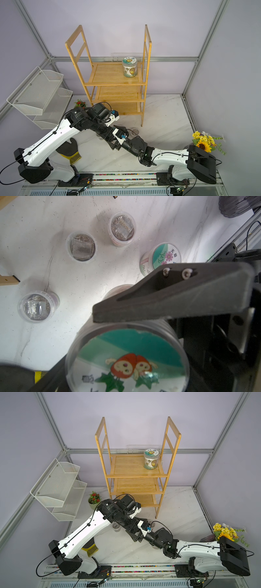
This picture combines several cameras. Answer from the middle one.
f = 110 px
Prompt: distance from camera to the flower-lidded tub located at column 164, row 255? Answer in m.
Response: 0.269 m, roughly.

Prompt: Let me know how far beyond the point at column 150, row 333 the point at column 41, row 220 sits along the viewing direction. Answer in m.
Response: It's 0.209 m farther away.

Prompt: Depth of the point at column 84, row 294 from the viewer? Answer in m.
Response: Looks like 0.316 m.

